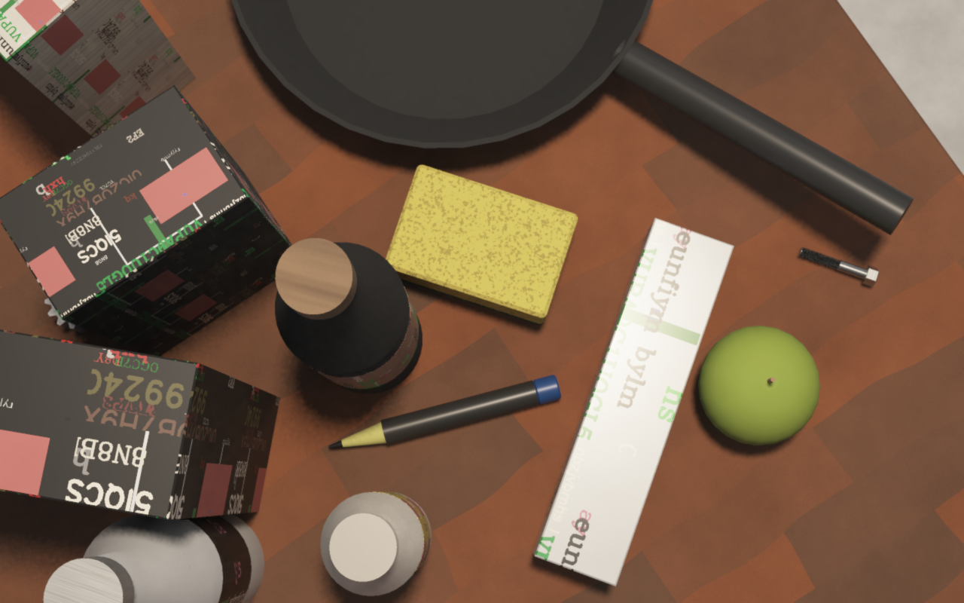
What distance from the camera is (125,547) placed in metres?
0.58

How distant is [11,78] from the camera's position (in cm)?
79.1

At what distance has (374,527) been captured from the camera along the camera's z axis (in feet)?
2.04

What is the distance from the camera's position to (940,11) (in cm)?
145.0

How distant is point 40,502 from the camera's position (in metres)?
0.76

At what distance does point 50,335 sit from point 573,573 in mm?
316

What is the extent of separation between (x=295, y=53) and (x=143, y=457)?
299 millimetres

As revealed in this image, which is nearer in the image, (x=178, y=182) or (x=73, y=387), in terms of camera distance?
(x=73, y=387)

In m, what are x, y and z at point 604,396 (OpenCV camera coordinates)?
(0.063, 0.049, 0.723)

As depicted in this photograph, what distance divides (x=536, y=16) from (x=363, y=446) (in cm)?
26.0

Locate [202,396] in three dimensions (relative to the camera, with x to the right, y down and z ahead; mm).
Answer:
(-115, 39, 572)

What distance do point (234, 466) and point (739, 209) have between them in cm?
31.2

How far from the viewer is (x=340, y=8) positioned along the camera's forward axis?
790 millimetres

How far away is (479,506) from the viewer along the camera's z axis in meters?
0.76

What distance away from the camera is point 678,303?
72.9 cm

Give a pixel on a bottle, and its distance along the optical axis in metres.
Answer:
(346, 315), 0.569 metres

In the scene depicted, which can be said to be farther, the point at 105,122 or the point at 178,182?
the point at 105,122

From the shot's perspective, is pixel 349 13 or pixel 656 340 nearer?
pixel 656 340
